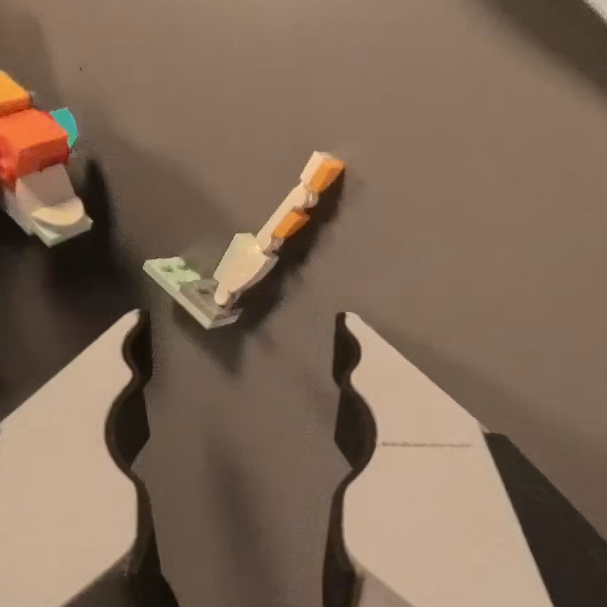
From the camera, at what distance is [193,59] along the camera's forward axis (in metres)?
0.174

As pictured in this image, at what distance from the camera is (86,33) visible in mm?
192

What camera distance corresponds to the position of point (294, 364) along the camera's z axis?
17.7cm

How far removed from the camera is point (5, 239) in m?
0.241

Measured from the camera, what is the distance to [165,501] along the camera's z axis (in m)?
0.221

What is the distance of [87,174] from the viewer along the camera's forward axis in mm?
207

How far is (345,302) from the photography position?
16.4 centimetres
